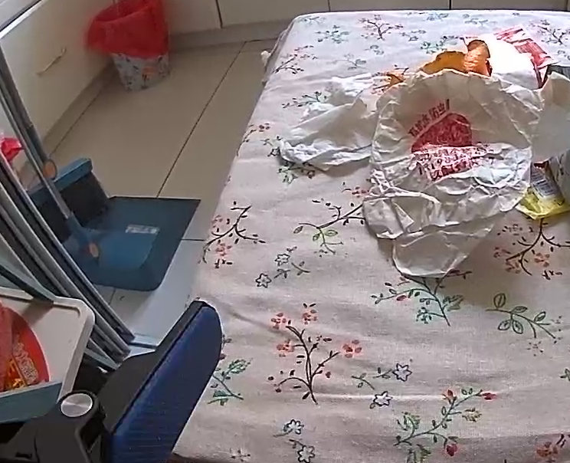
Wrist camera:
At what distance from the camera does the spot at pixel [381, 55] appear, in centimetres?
44.5
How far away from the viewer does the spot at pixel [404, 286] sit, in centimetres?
26.3
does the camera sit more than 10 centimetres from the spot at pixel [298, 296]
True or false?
true
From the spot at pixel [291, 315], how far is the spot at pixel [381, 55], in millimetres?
302
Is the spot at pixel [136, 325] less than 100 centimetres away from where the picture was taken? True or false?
true
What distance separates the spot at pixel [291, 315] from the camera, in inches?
10.4
